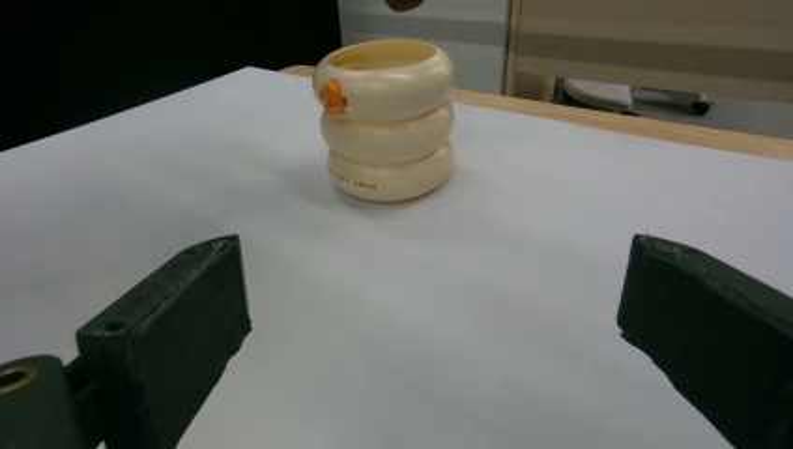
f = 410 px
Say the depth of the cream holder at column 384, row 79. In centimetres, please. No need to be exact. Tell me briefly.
I'd estimate 26 centimetres.
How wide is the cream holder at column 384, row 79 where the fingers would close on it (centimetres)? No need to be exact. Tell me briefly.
roughly 10 centimetres
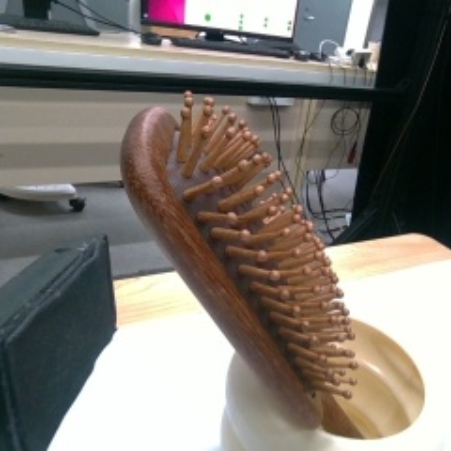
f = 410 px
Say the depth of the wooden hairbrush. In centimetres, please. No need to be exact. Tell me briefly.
I'd estimate 12 centimetres.
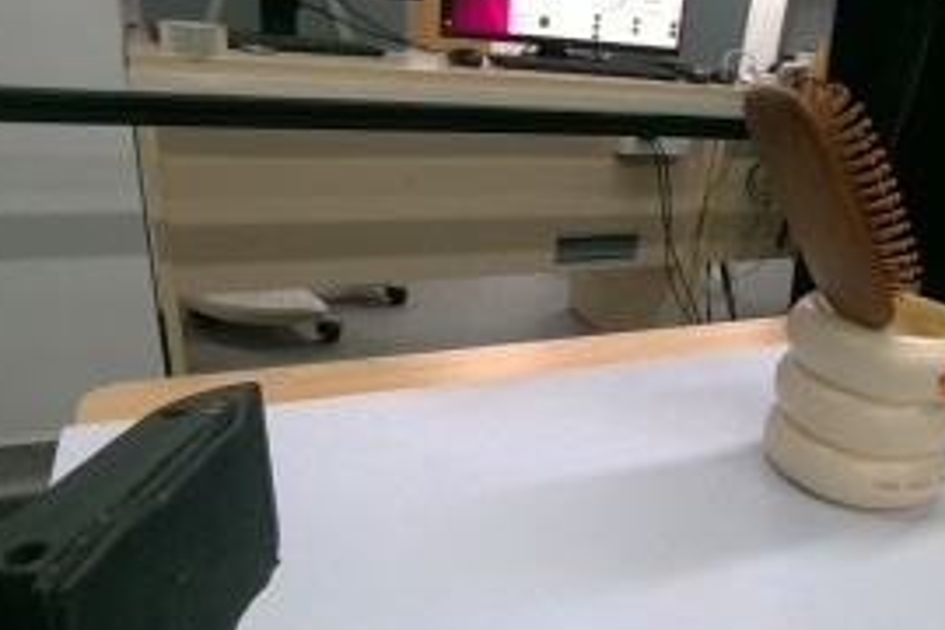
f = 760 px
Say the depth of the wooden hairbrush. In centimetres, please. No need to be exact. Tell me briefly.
I'd estimate 33 centimetres.
